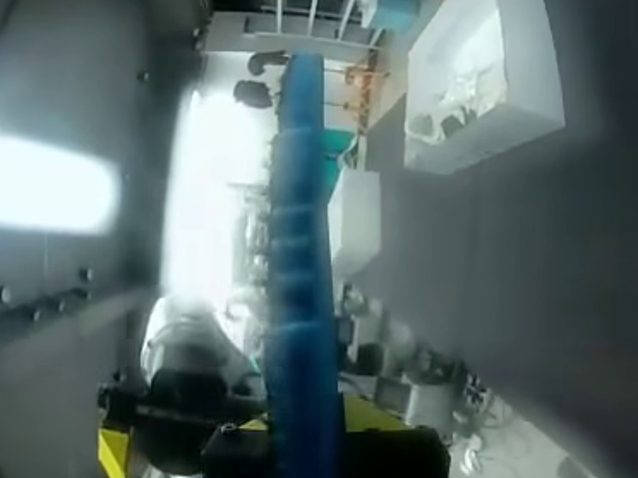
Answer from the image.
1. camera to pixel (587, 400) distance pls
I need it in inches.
11.4 inches.
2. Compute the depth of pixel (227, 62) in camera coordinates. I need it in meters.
4.679 meters.
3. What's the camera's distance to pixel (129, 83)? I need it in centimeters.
344.5 centimeters.
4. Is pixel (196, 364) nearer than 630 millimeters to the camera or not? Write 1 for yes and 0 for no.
1
